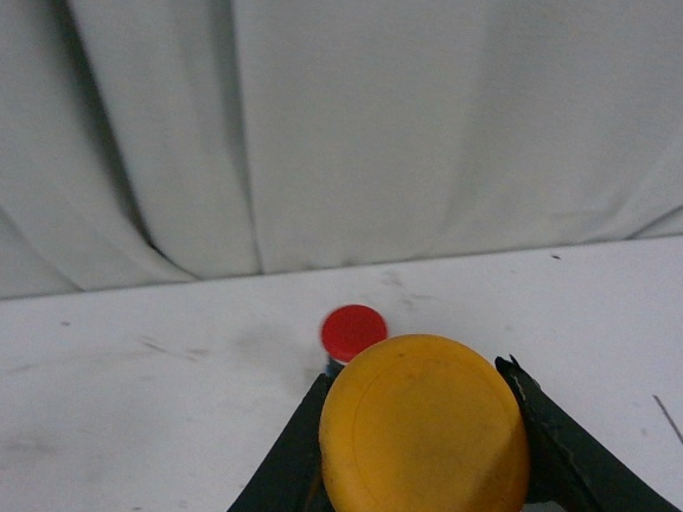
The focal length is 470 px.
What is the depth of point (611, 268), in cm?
39.9
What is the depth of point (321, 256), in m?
0.370
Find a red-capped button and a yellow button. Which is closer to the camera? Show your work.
Red-capped button: at (355, 327), depth ≈ 26.2 cm
Yellow button: at (423, 443), depth ≈ 7.6 cm
Comparison: 7.6 < 26.2
Closer to the camera: yellow button
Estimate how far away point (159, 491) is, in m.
0.274
